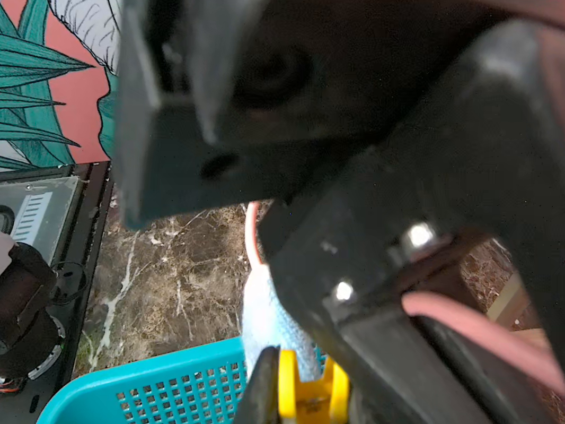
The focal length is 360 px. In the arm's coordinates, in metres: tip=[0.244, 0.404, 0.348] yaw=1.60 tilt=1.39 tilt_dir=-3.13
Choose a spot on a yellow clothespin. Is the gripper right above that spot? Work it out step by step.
Yellow clothespin: pixel (309, 407)
Spot straight below the gripper: (311, 364)
Gap right in the image ≈ -0.001 m
Gap up in the image ≈ -0.013 m
Image right, in the arm's axes = (cos(yaw), sin(yaw)) = (cos(1.60), sin(1.60)) = (-0.029, 1.000)
Image up, in the arm's axes = (-sin(yaw), cos(yaw)) = (-1.000, -0.029)
Move = gap right × image right + gap up × image up = -0.001 × (-0.029, 1.000) + (-0.013) × (-1.000, -0.029) = (0.013, -0.001) m
Target = tip + move = (0.244, 0.404) + (0.013, -0.001) = (0.257, 0.403) m
Length of the move = √(0.013² + (-0.001)²) = 0.013 m
Lined up (within 0.02 m)? 0.013 < 0.02, so yes
